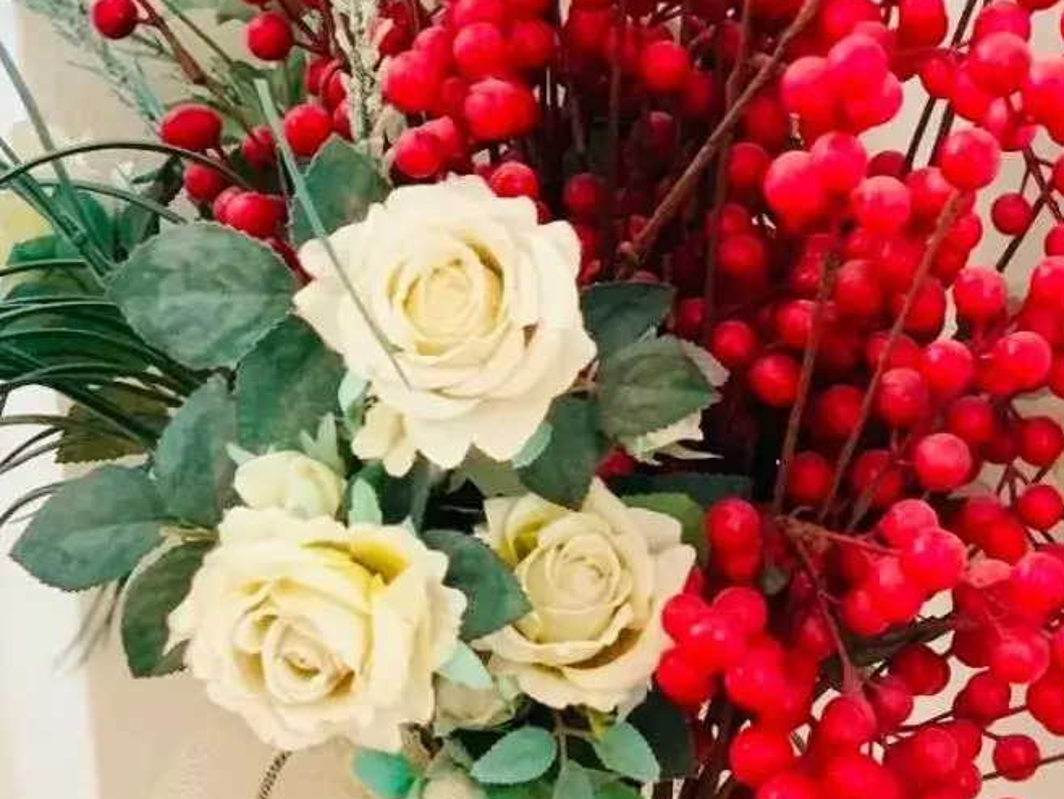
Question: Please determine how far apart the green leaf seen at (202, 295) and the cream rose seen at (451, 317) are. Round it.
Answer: 4 inches

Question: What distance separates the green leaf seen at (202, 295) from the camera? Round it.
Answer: 42 inches

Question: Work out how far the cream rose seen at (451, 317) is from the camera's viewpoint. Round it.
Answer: 40 inches

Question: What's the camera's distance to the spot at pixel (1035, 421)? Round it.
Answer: 43 inches

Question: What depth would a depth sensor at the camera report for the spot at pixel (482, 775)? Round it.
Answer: 43 inches

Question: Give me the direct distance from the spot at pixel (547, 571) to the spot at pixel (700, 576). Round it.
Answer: 2 inches

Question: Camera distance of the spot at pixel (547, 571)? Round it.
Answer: 42 inches

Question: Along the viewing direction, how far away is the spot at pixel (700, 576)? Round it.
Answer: 43 inches

